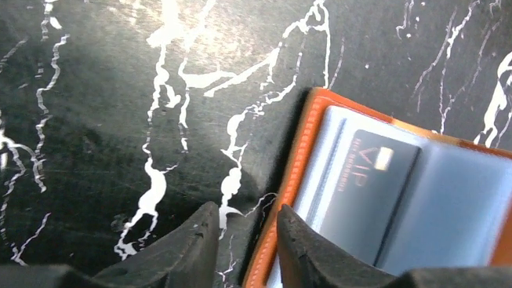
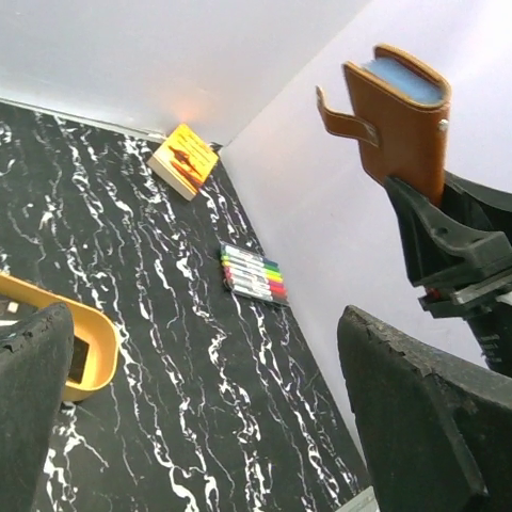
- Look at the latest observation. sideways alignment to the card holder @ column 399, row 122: right: 11.3 cm
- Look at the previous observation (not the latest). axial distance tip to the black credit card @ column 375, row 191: 1.8 cm
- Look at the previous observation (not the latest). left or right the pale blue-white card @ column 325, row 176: right
